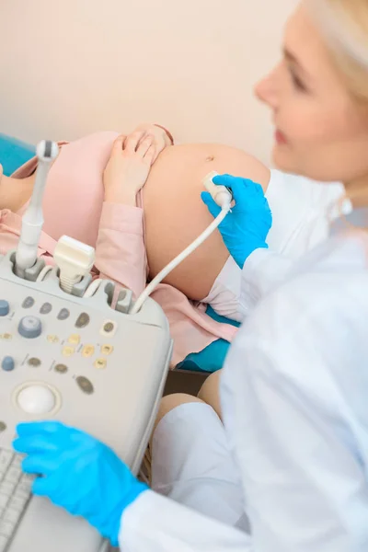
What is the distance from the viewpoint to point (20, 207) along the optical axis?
118 cm

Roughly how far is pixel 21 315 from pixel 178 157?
26.0 inches

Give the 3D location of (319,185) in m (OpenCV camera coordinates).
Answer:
(0.31, -0.21, 1.19)

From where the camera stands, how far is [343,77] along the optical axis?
40 cm

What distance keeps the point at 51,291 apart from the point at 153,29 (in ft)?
3.05

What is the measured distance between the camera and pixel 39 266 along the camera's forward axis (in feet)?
2.15

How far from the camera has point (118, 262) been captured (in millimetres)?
1008

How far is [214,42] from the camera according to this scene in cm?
129

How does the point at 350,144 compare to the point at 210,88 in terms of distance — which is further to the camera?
the point at 210,88

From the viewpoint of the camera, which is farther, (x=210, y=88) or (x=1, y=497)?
(x=210, y=88)

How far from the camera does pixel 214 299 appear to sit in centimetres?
116

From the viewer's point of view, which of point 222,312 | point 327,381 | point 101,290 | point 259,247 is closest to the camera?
point 327,381

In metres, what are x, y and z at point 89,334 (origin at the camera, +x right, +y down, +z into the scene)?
(-0.11, 0.07, 0.59)

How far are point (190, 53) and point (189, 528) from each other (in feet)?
3.76

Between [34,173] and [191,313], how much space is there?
522 mm

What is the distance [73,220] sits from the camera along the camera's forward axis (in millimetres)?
1144

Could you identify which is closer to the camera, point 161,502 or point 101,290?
point 161,502

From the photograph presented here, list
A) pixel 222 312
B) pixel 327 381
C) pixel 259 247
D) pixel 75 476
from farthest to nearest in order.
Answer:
pixel 222 312, pixel 259 247, pixel 75 476, pixel 327 381

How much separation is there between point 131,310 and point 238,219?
0.41m

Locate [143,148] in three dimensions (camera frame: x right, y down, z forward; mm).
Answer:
(-90, -287, 1159)

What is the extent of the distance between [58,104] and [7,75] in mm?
164

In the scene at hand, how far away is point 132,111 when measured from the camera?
55.9 inches

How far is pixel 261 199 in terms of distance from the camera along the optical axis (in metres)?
1.01
